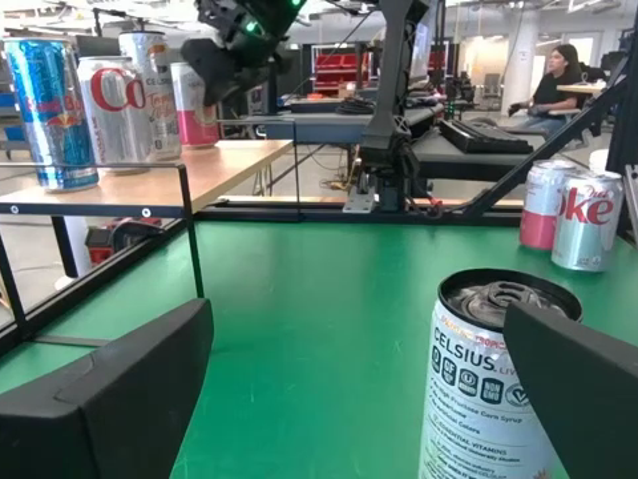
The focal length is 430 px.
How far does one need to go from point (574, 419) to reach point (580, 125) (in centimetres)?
68.2

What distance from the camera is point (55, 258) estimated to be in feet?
9.526

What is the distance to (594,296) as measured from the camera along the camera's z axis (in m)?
0.479

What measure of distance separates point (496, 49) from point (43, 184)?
12.713 feet

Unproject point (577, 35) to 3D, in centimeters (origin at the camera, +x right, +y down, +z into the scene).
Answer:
(223.6, -176.5, 368.7)

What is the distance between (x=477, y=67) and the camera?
3594mm

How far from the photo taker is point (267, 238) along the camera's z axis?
0.686 metres

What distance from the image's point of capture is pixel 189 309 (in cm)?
9.6

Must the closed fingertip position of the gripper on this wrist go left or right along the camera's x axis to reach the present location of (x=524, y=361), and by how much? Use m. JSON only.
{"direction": "right", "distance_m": 0.036}

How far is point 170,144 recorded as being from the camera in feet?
1.742

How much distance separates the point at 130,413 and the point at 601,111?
2.409 ft

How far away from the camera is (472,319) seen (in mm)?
156

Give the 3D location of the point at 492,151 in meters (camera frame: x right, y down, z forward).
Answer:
(0.383, -0.195, 0.947)

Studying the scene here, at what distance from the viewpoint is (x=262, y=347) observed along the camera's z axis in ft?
1.357

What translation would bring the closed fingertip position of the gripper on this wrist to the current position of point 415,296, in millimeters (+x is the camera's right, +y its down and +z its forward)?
(100, 45, 386)

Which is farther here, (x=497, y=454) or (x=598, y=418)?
(x=497, y=454)

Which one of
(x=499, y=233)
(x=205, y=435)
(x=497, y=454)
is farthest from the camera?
(x=499, y=233)

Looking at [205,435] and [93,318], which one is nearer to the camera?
[205,435]

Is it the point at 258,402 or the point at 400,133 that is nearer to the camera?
the point at 258,402

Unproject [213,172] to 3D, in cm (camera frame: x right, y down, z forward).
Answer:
(-11.5, -7.3, 46.7)

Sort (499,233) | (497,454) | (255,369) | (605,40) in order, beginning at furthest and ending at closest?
(605,40)
(499,233)
(255,369)
(497,454)

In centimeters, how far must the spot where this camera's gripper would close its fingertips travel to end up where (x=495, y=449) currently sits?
9.8

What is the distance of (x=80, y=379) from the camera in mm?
64

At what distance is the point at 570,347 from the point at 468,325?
0.076 meters

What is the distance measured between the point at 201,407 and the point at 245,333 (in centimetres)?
10.7

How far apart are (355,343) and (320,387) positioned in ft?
0.226

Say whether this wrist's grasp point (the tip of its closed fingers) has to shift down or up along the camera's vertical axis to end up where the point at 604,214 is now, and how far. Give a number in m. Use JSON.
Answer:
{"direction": "up", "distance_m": 0.050}
